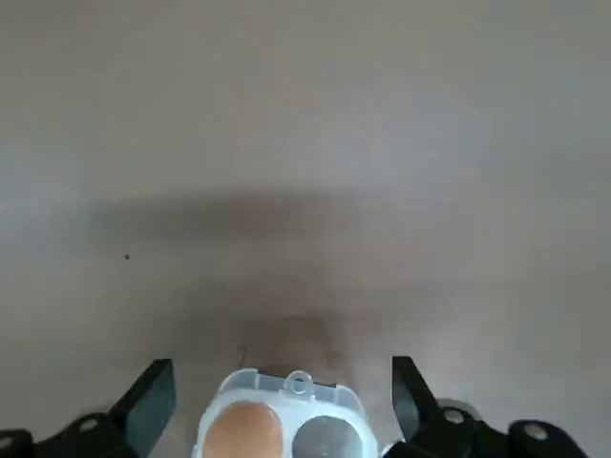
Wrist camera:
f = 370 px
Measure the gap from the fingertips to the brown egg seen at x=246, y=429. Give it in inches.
2.6
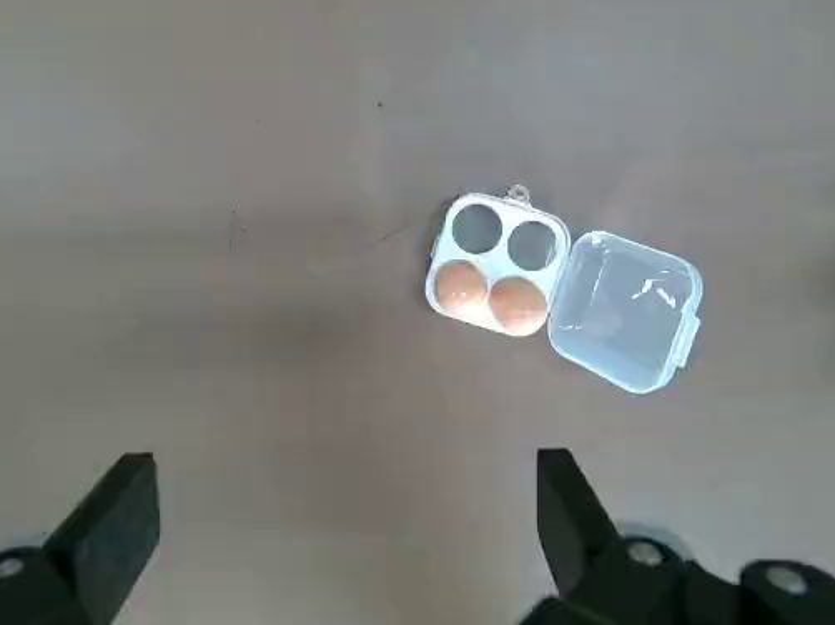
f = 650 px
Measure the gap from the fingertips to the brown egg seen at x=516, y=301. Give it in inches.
13.7
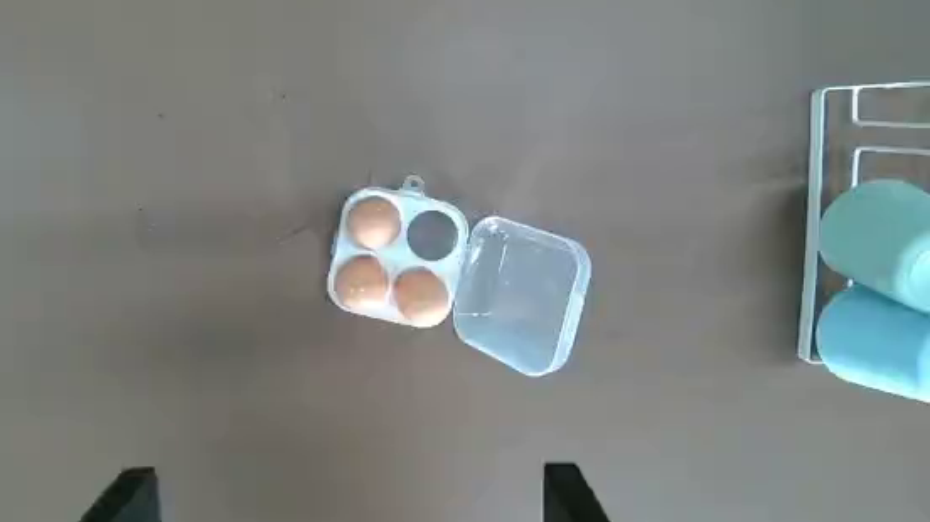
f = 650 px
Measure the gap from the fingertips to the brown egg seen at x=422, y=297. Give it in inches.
13.3
